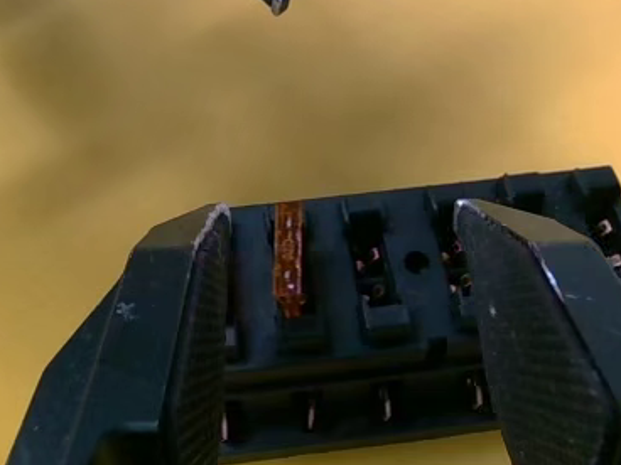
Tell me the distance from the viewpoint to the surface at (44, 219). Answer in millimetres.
161 millimeters
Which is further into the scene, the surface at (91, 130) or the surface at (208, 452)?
The surface at (91, 130)
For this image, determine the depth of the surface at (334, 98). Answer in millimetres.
185 millimeters
